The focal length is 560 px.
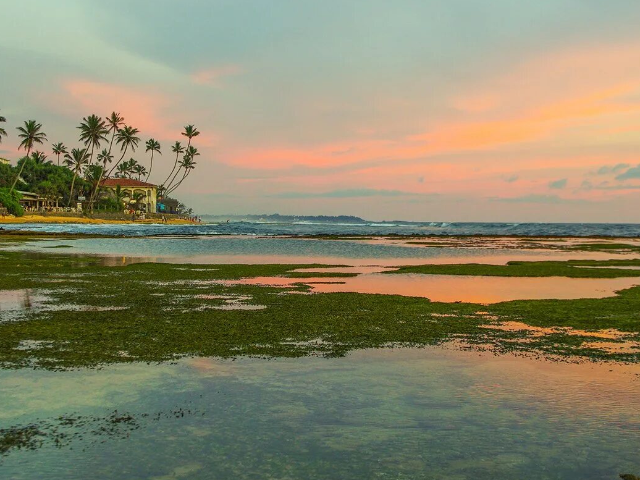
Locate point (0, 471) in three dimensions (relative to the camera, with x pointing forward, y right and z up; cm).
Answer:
(487, -284, -206)

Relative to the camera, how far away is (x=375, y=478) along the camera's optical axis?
4.96 meters

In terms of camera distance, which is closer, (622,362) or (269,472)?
(269,472)

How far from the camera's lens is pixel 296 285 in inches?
788

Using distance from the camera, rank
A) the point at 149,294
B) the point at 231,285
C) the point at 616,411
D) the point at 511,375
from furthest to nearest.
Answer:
the point at 231,285
the point at 149,294
the point at 511,375
the point at 616,411

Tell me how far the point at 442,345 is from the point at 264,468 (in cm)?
610

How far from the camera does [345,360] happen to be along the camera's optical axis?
30.2 feet

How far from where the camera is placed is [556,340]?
1115cm

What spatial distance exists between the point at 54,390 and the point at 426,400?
4803 mm

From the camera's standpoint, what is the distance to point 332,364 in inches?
350

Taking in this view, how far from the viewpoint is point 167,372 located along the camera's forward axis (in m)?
8.12

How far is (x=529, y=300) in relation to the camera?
16.8 meters

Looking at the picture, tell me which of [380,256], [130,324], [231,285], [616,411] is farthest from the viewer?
[380,256]

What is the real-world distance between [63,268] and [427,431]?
21994 millimetres

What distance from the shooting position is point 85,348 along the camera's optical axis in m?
9.45

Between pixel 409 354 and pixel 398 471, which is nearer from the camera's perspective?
pixel 398 471

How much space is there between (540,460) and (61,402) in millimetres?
5391

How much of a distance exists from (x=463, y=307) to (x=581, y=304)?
364 cm

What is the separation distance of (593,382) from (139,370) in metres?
6.60

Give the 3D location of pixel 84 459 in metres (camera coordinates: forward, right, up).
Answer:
(5.16, -2.21, -2.06)

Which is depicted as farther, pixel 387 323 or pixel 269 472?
pixel 387 323

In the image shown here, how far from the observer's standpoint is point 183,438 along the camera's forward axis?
224 inches

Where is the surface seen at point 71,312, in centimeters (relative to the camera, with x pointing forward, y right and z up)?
(1295, -586, -173)
